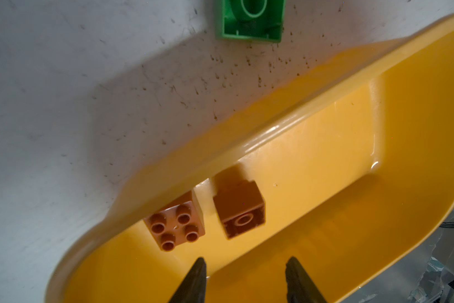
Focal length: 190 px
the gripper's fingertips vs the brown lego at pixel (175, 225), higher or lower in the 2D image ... Lower.
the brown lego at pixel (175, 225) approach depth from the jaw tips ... 3.1 centimetres.
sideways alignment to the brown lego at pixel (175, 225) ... 4.5 centimetres to the left.
